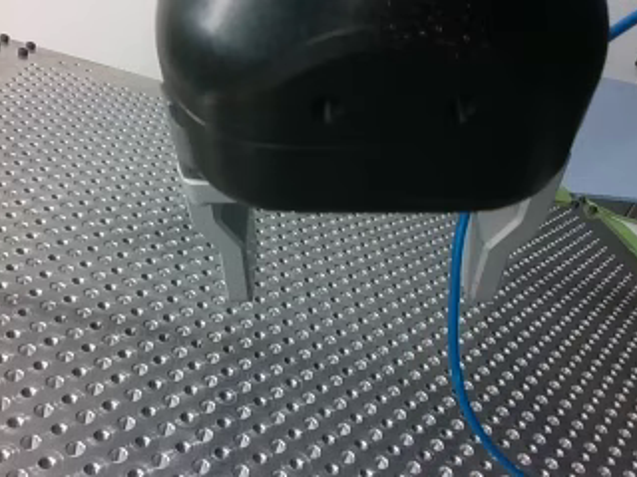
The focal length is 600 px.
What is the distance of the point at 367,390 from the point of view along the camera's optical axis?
38.6 cm

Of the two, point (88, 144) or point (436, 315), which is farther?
point (88, 144)

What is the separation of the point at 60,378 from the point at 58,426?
1.24 inches

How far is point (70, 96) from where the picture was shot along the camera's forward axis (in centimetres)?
64.3

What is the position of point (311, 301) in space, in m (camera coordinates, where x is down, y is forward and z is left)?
(0.047, 0.453, 0.005)

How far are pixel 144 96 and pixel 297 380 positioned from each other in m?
0.462

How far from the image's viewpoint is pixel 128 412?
0.312 meters

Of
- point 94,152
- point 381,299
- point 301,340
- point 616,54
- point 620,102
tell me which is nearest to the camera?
point 301,340

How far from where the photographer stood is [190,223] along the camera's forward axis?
19.56 inches

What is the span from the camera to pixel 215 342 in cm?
37.9

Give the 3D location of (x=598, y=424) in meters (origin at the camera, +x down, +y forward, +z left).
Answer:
(0.134, 0.432, -0.200)

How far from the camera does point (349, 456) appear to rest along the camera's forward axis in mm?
336

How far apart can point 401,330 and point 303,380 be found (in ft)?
0.358

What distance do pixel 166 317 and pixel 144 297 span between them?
2.1 cm

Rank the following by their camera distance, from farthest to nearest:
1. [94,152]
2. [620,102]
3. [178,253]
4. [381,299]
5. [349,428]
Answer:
[620,102] > [94,152] > [381,299] > [178,253] > [349,428]

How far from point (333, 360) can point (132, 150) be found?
30.5 cm

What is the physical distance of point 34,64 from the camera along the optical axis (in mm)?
689

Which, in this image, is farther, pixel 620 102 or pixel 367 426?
pixel 620 102

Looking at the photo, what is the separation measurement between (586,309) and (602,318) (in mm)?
17

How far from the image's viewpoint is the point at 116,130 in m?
0.606

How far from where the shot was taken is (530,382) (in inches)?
17.93

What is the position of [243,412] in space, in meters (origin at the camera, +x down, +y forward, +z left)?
(0.099, 0.340, 0.042)

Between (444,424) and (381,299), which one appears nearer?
(444,424)
